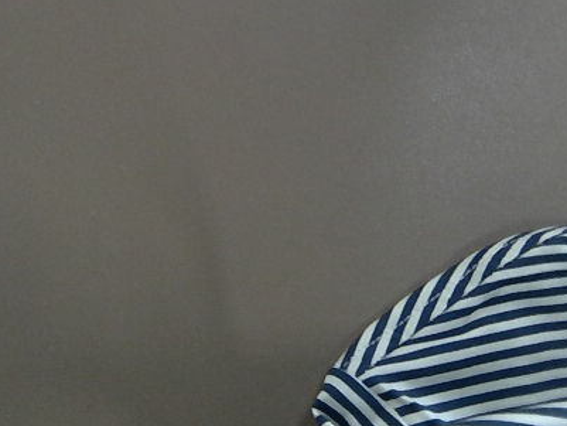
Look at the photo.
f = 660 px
What's the range from the camera to pixel (99, 75)?

Looks like 26 centimeters.

Compute the norm of the vector from pixel (3, 173) to pixel (458, 384).

My estimate is 18 centimeters.

I'd like the distance from the camera to pixel (364, 419).

That's 22 centimeters.

Compute the depth of pixel (542, 177) in camera coordinates.

Around 25 centimeters.

Which one is more in the foreground, pixel (458, 384) or pixel (446, 70)?

The closer one is pixel (458, 384).

